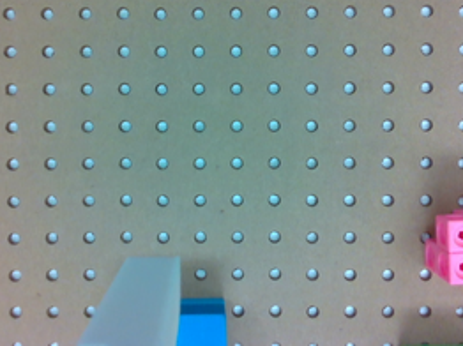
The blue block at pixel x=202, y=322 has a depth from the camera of 13.1 in.
